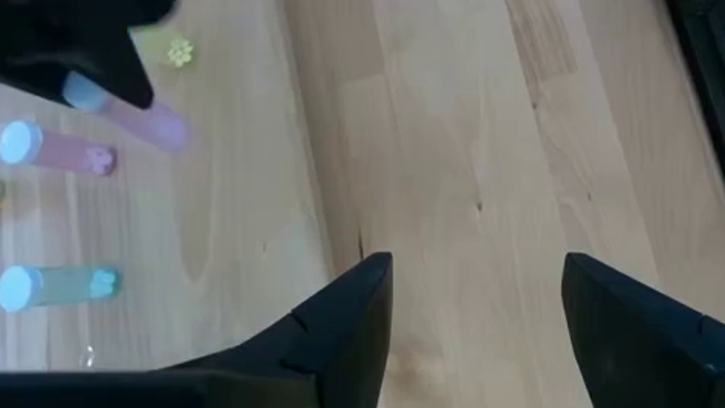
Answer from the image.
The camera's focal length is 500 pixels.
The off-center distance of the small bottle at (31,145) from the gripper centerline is ten inches to the left.
